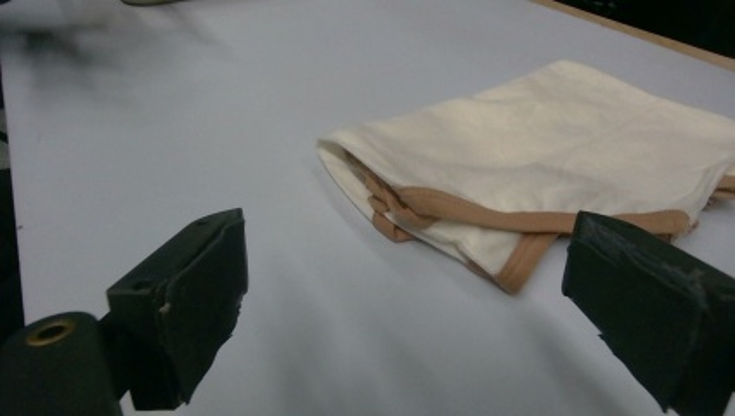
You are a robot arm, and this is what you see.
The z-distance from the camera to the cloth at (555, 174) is 194 millimetres.
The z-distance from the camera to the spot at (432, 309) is 150 millimetres.
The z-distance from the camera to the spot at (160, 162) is 209 millimetres.
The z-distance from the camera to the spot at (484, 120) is 236 millimetres.
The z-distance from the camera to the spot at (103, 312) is 143 millimetres.
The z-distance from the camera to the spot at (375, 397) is 126 millimetres.
